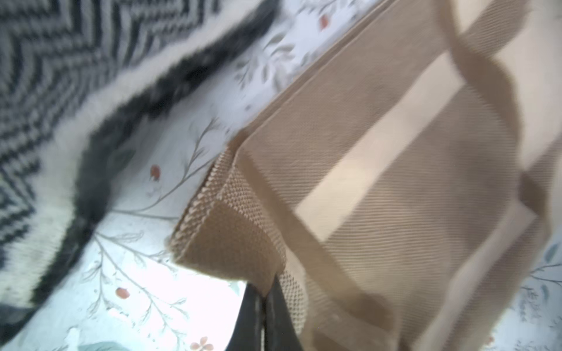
distance from point column 420, row 67 to the scarf seen at column 380, row 182 is roughly 83 millimeters
The segment joining point column 484, row 227 and point column 275, row 80 has a length of 195 millimeters.
The distance from the camera to point column 484, row 227 is 156 millimeters.
The scarf seen at column 380, row 182 sits 140 millimeters from the camera.
Seen from the camera, point column 351, row 259 lies at a depth of 140 millimeters.
The distance from the camera to point column 420, row 67 is 141 millimeters.
In terms of distance to the camera, between point column 439, row 268 and point column 114, row 319 the larger belongs to point column 439, row 268.
